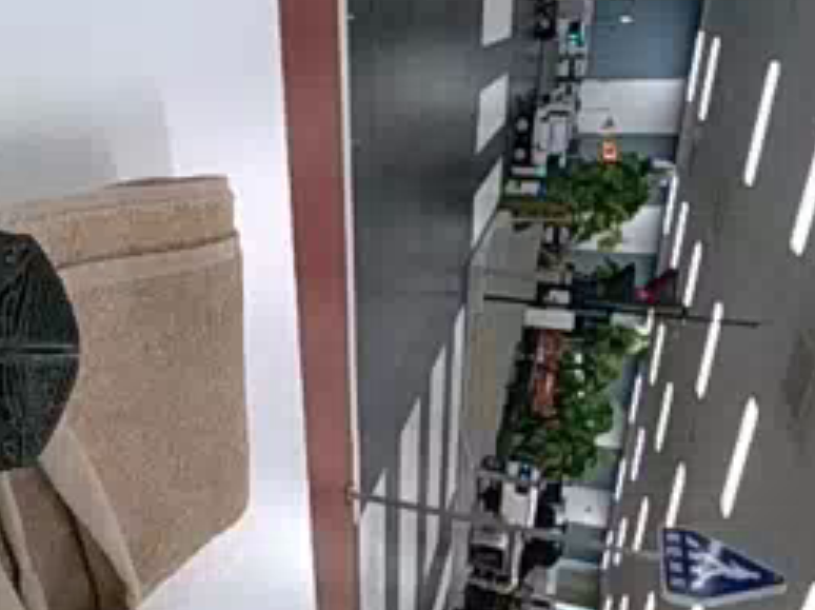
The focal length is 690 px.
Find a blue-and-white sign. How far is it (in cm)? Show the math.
Pixel: (712, 576)
Edge pixels: (661, 567), (766, 567)
Apparent size = 766 - 661 = 105 px
True size ≈ 44.8 cm
Distance from the camera = focal length × true size / apparent size = 690 × 44.8 / 105 = 294.4 cm
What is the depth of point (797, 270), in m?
5.699
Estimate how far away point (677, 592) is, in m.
2.960
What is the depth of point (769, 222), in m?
6.765
